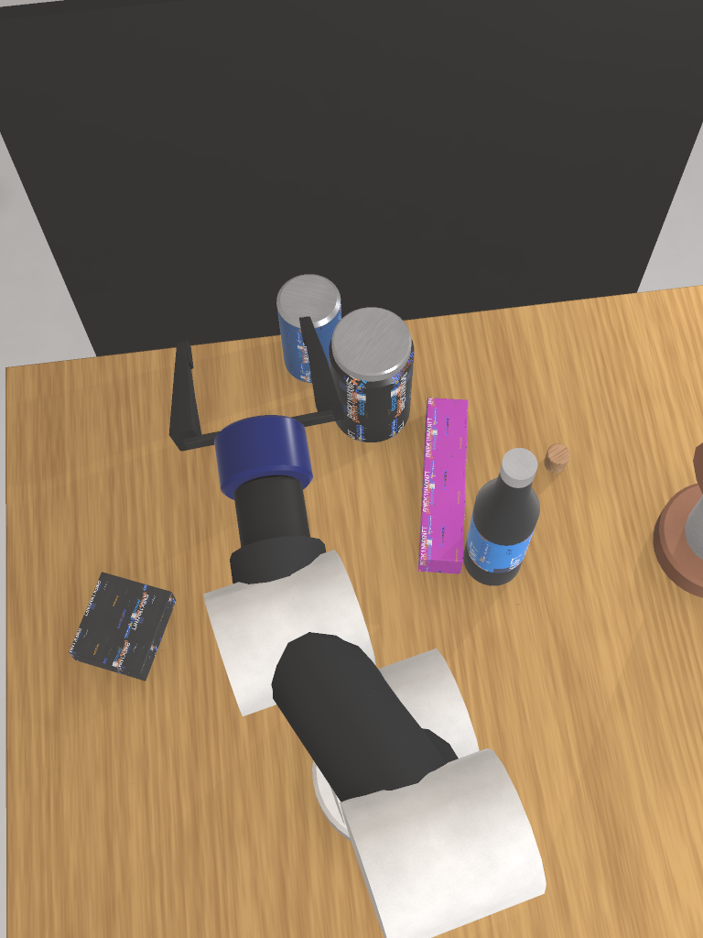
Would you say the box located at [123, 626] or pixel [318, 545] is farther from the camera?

The box located at [123, 626].

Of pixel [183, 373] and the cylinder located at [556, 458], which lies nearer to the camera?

Pixel [183, 373].

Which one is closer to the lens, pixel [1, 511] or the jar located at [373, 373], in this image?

The jar located at [373, 373].

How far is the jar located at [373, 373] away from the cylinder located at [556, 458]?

9.1 inches.

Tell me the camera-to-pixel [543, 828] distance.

41.4 inches.

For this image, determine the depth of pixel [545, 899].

40.4 inches.

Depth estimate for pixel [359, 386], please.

43.5 inches.

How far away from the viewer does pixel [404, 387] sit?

44.6 inches.

